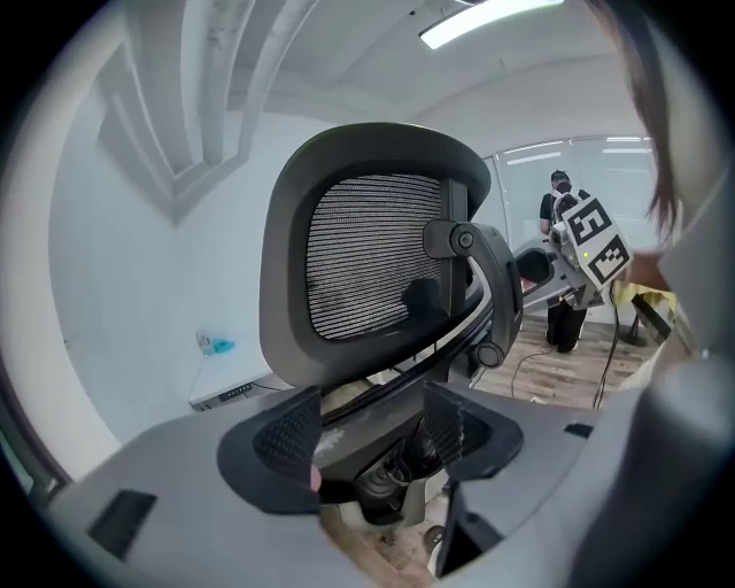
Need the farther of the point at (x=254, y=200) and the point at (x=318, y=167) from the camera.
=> the point at (x=254, y=200)
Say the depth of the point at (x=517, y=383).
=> 1.035 m
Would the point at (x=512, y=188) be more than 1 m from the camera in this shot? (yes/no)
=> yes
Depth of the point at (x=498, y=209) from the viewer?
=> 1.975 m
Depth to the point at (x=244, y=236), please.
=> 0.965 m
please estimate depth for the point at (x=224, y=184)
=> 0.825 m
